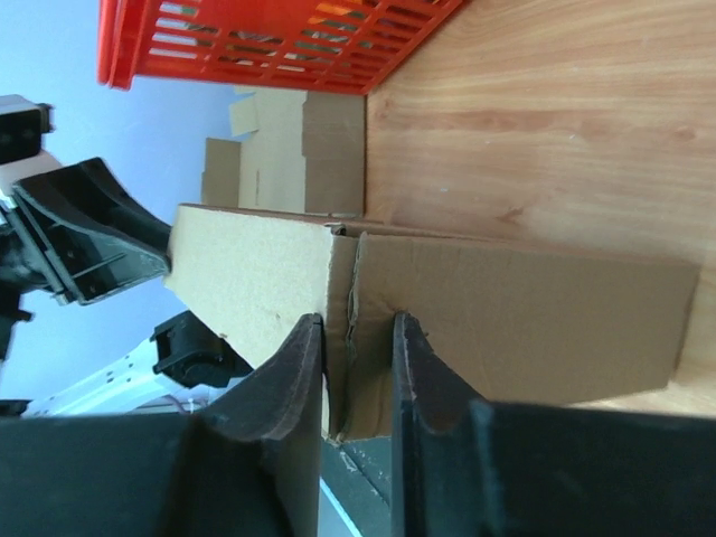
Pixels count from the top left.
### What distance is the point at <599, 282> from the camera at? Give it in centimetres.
18.6cm or so.

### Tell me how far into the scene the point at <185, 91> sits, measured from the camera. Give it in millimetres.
About 790mm.

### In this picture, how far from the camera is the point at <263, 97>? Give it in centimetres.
74.7cm, roughly.

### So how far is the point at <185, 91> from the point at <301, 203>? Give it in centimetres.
My estimate is 35.1cm.

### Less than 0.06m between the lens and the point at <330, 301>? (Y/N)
N

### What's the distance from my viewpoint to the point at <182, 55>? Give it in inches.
Looks like 14.5in.

